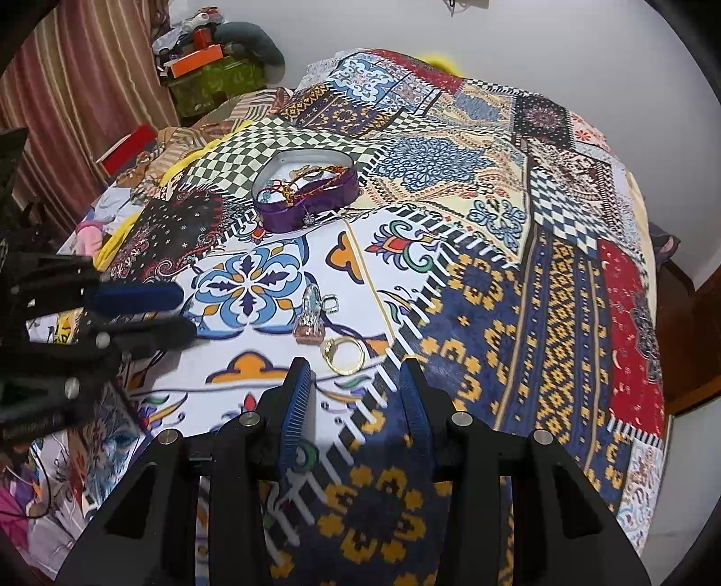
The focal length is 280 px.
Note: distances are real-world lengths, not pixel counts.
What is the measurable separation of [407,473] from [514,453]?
0.05 m

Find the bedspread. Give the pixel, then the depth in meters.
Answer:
[518,279], 0.179 meters

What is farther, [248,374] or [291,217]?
[291,217]

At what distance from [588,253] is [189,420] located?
1.105 ft

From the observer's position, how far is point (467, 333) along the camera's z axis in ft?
0.46

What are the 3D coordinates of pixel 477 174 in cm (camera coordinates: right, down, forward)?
(12.1, -11.9, 23.0)

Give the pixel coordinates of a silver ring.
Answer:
(330,303)

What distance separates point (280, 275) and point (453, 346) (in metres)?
0.11

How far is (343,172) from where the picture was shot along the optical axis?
230mm

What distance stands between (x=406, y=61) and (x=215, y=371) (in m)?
0.74

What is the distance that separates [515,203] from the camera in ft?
0.69

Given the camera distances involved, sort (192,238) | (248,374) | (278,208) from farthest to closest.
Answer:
(192,238) → (278,208) → (248,374)

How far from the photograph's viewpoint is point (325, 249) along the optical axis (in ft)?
0.59

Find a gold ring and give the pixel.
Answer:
(345,353)

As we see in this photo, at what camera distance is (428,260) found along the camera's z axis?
0.568 feet

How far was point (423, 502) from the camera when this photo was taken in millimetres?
88

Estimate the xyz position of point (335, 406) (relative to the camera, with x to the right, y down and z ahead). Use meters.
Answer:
(-0.007, 0.048, 0.117)

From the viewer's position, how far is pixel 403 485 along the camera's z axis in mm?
93

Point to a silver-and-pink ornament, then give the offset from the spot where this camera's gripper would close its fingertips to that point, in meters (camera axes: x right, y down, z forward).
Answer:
(312, 316), offset (-0.023, -0.026, 0.021)

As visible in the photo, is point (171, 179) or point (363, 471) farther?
point (171, 179)

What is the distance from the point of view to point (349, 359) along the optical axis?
13.3 centimetres
